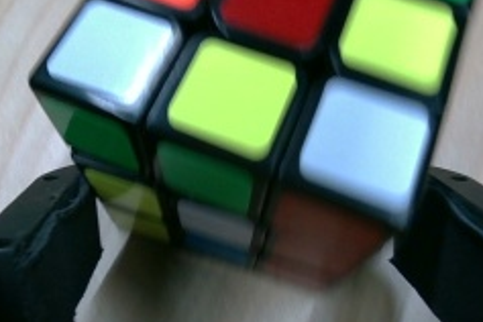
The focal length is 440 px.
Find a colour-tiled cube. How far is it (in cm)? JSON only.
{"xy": [241, 76], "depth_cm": 6.4}
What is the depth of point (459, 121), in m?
0.125
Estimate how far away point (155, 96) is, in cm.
6.3
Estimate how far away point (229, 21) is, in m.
0.066
